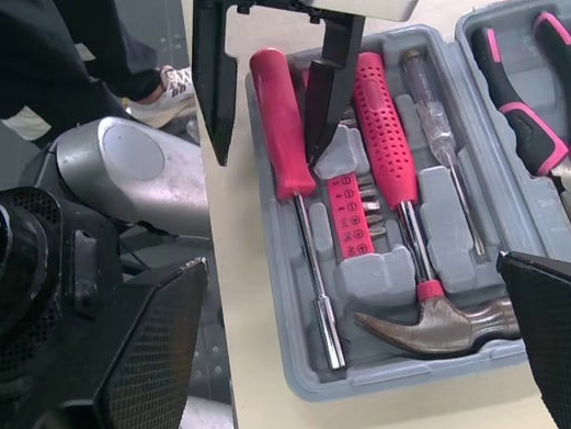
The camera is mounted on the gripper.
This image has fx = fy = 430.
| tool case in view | YES |
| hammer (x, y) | (x=442, y=323) |
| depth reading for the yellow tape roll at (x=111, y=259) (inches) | no yellow tape roll in this image |
